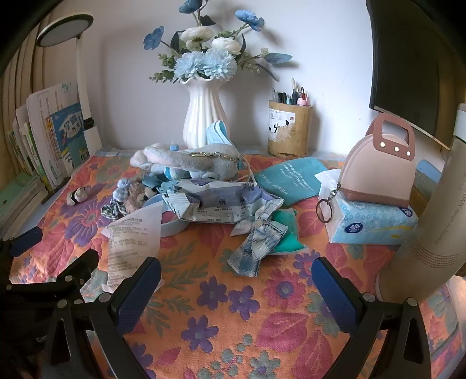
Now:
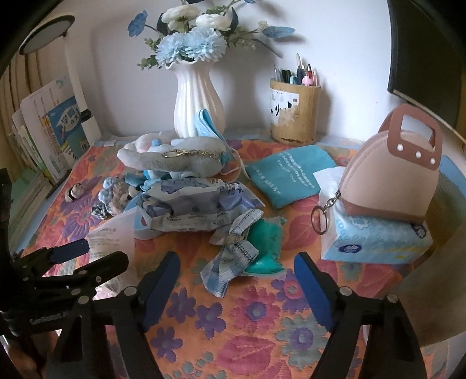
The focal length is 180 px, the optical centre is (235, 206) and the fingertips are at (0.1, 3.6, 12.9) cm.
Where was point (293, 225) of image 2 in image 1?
[301, 219]
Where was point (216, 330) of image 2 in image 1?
[251, 311]
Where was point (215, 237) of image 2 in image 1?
[237, 229]
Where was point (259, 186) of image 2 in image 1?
[267, 189]
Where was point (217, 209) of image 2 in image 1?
[240, 202]
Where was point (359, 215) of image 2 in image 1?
[357, 201]
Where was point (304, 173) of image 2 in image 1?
[304, 179]
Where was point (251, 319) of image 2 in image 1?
[282, 297]
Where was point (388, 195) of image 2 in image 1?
[378, 182]
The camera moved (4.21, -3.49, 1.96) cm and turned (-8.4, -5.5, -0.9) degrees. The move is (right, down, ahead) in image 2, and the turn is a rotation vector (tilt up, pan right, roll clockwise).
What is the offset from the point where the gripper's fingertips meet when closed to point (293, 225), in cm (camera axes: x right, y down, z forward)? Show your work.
In image 1: (301, 219)
Lens distortion: small
With the camera's turn undone = (301, 219) rotated by (8.4, 5.5, 0.9) degrees = (321, 194)
Disparity in y = 194 − 225 = -31 px
Pixels from centre = 194 − 206 = -12 px
Depth = (focal length × move down − pixels from centre × move ahead) / disparity = (180 × (-3.49) − (-12) × 1.96) / (-31) = (-628.2 − (-23.52)) / (-31) = -604.68 / (-31) = 19.5 cm
Right of the camera ≈ 6.6 cm
Down from the camera ≈ 2.1 cm
From the fingertips = (right, down, depth) − fingertips = (6.6, 2.1, 19.5) − (0.1, 3.6, 12.9) = (6.5, -1.5, 6.6) cm
Would closing now pinch that exact spot? no
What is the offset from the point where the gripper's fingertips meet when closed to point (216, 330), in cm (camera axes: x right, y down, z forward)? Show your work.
In image 1: (251, 311)
Lens distortion: too large to triangulate
Estimated depth ≈ 12.6 cm
Right of the camera ≈ -1.6 cm
Down from the camera ≈ 10.5 cm
From the fingertips = (right, down, depth) − fingertips = (-1.6, 10.5, 12.6) − (0.1, 3.6, 12.9) = (-1.7, 6.9, -0.3) cm
Would closing now pinch that exact spot? no
